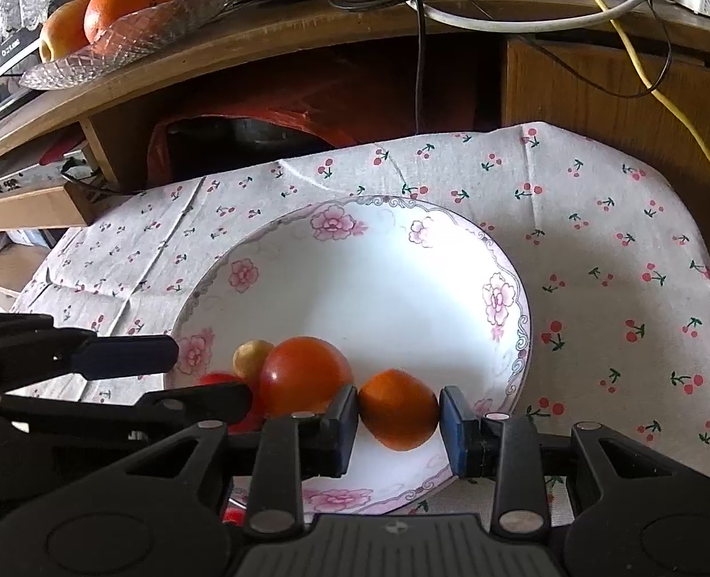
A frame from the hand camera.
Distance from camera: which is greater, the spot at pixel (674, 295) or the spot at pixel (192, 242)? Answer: The spot at pixel (192, 242) is the more distant one.
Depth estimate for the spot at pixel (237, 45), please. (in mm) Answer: 267 millimeters from the camera.
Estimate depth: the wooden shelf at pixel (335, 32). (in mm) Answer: The wooden shelf at pixel (335, 32) sits about 255 millimeters away.
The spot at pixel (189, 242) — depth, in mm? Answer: Approximately 322 millimeters.
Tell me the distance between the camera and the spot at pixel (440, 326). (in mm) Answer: The depth is 211 millimeters.
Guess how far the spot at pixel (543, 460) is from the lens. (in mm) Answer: About 82 millimeters from the camera.
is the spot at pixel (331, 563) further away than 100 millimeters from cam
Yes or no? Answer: No
